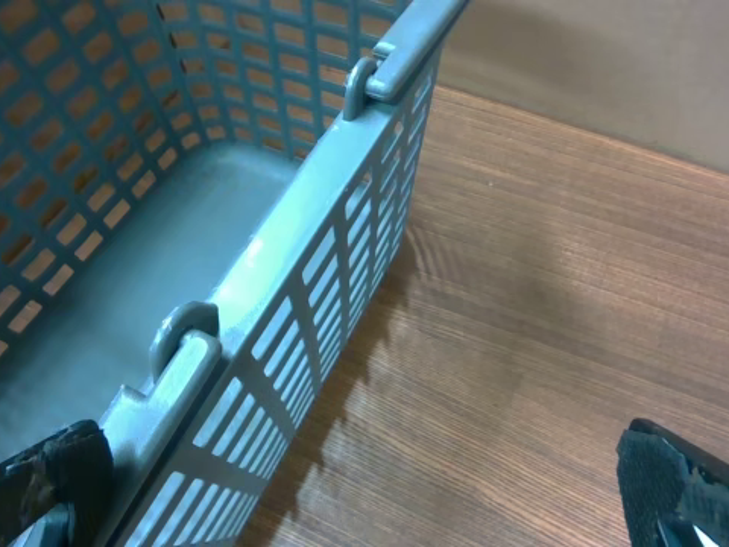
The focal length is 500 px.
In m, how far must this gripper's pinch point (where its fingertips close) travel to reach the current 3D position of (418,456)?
0.290

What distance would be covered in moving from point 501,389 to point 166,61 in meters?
0.384

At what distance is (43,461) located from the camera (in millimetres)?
75

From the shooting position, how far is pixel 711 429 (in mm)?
361

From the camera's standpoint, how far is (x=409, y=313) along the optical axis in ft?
1.383

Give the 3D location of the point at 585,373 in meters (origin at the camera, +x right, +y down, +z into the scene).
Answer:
(0.175, 0.079, 0.387)

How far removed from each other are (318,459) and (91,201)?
0.913 feet

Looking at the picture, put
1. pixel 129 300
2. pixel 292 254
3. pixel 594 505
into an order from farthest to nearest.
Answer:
pixel 129 300 > pixel 594 505 > pixel 292 254

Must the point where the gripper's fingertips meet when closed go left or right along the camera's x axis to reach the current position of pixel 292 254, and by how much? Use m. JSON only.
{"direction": "left", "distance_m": 0.019}

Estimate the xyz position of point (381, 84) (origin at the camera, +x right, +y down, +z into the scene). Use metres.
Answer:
(0.005, -0.058, 0.150)

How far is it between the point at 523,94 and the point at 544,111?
2.9cm

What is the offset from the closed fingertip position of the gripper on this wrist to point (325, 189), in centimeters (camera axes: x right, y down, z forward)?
(-1.1, -5.8, 4.5)

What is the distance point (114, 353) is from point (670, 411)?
43.0cm

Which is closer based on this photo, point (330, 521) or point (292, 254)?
point (292, 254)

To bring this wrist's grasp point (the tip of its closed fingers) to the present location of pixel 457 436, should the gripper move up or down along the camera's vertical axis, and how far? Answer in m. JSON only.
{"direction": "down", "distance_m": 0.089}

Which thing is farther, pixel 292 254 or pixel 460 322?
pixel 460 322

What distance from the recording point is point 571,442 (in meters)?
0.362

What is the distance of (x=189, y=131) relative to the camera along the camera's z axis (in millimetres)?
470

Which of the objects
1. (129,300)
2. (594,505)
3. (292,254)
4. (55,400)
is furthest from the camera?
(129,300)

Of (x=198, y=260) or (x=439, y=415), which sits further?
(x=198, y=260)

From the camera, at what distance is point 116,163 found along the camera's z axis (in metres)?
0.420

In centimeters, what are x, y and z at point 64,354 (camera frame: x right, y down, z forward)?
(-23.4, 6.3, 38.3)

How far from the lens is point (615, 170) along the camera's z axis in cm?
48.3

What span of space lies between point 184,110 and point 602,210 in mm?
400

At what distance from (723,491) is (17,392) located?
17.12 inches

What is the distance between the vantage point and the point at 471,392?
1.263 ft

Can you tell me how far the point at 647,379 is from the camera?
38.2 cm
